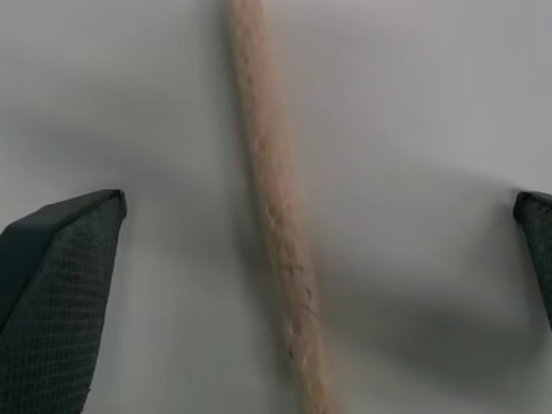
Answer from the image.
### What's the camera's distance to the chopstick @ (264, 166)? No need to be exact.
That's 11 centimeters.

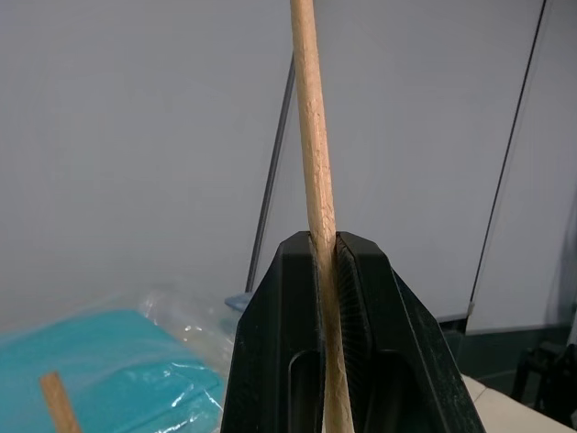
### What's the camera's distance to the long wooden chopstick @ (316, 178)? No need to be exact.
That's 10 centimeters.

